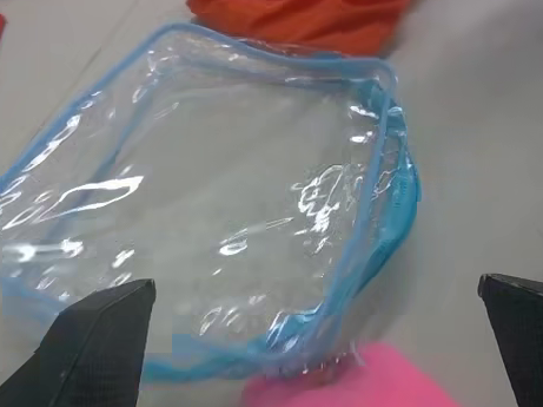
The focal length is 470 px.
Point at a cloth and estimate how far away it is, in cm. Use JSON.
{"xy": [335, 13], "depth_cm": 36.0}
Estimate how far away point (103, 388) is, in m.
0.07
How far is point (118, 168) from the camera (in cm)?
30.3
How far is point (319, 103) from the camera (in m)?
0.32
